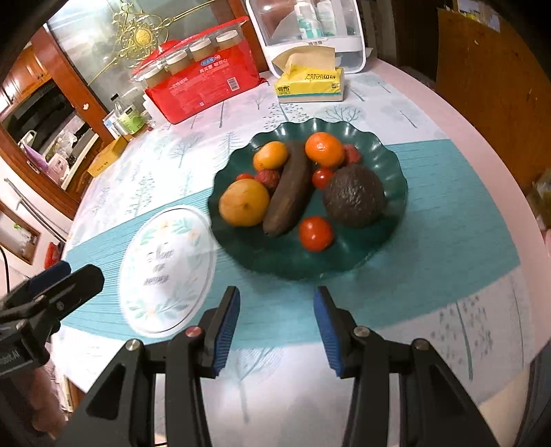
Q1. I'm wondering how far the surface at (x=250, y=191) is from the dark green scalloped plate @ (x=393, y=179). Answer in cm. No need to be exact. Write numbers in words.
A1. sixteen centimetres

Q2. I'm wondering how far the small yellow-orange fruit @ (x=270, y=154) is from the large yellow fruit @ (x=244, y=203). Answer in cm. No need to be exact. Write numbers in words.
A2. seven centimetres

Q3. I'm wondering how far the yellow tissue box @ (x=310, y=84) is from the surface at (x=275, y=154). Answer in cm. No need to be exact. Write numbers in words.
A3. twenty-three centimetres

Q4. I'm wondering how far the brown elongated fruit @ (x=289, y=192) is from the dark avocado @ (x=354, y=196). Answer in cm. No need to be exact. Write numbers in words.
A4. seven centimetres

Q5. I'm wondering how far the surface at (x=173, y=77) is from the surface at (x=177, y=316). Answer in cm. No need to be exact. Write numbers in words.
A5. fifty-two centimetres

